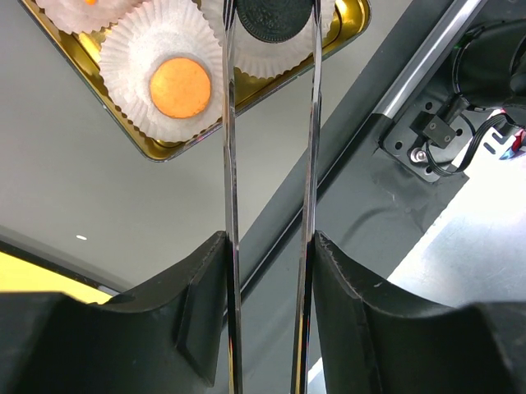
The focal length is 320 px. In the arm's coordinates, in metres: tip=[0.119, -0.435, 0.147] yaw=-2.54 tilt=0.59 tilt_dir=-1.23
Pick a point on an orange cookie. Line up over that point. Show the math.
Orange cookie: pixel (180, 88)
Going straight down, the gripper lands at: (244, 173)
Gap right in the image: about -0.046 m
Gap up in the image: about 0.069 m
Image right, in the arm's axes = (cos(yaw), sin(yaw)) = (cos(-2.54), sin(-2.54)) = (-0.824, -0.566)
Image up, in the arm's axes = (-sin(yaw), cos(yaw)) = (0.566, -0.824)
Move = gap right * image right + gap up * image up = -0.046 * (-0.824, -0.566) + 0.069 * (0.566, -0.824) = (0.077, -0.031) m
Target = tip + move = (0.119, -0.435) + (0.077, -0.031) = (0.196, -0.466) m
Distance to move = sqrt(0.077^2 + (-0.031)^2) = 0.083 m
Lined up already (within 0.02 m)? 0.083 >= 0.02, so no
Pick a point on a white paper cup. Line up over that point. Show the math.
White paper cup: pixel (263, 57)
Going straight down, the gripper lands at: (244, 173)
Gap right in the image: about 0.013 m
Gap up in the image: about 0.089 m
Image right, in the arm's axes = (cos(yaw), sin(yaw)) = (cos(-2.54), sin(-2.54)) = (-0.824, -0.566)
Image up, in the arm's axes = (-sin(yaw), cos(yaw)) = (0.566, -0.824)
Move = gap right * image right + gap up * image up = 0.013 * (-0.824, -0.566) + 0.089 * (0.566, -0.824) = (0.040, -0.081) m
Target = tip + move = (0.119, -0.435) + (0.040, -0.081) = (0.159, -0.516) m
Distance to move = sqrt(0.040^2 + (-0.081)^2) = 0.090 m
Lined up already (within 0.02 m)? 0.090 >= 0.02, so no
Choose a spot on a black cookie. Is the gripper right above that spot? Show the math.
Black cookie: pixel (275, 19)
Going straight down, the gripper lands at: (244, 173)
Gap right in the image: about 0.006 m
Gap up in the image: about 0.095 m
Image right, in the arm's axes = (cos(yaw), sin(yaw)) = (cos(-2.54), sin(-2.54)) = (-0.824, -0.566)
Image up, in the arm's axes = (-sin(yaw), cos(yaw)) = (0.566, -0.824)
Move = gap right * image right + gap up * image up = 0.006 * (-0.824, -0.566) + 0.095 * (0.566, -0.824) = (0.049, -0.082) m
Target = tip + move = (0.119, -0.435) + (0.049, -0.082) = (0.168, -0.517) m
Distance to move = sqrt(0.049^2 + (-0.082)^2) = 0.096 m
Lined up (within 0.02 m)? 0.096 >= 0.02, so no
